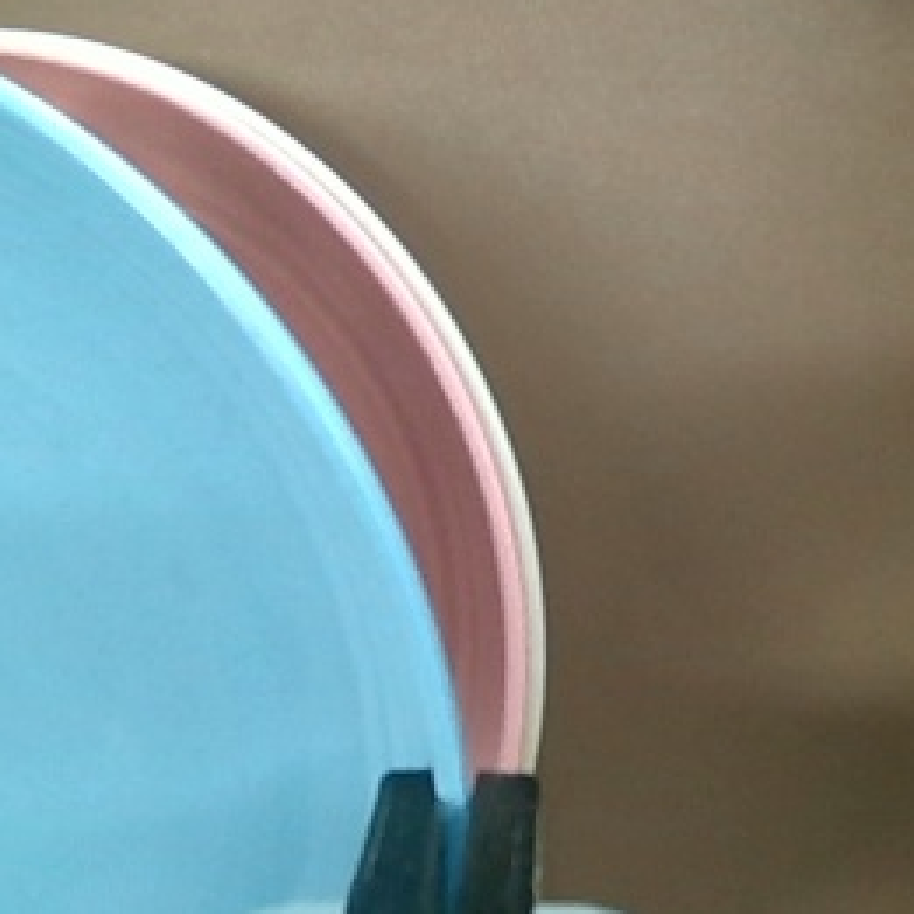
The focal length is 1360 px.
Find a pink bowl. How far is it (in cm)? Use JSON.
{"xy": [323, 257], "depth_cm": 21.4}
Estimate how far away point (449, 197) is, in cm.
23.5
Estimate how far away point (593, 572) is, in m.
0.235
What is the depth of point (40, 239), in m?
0.157
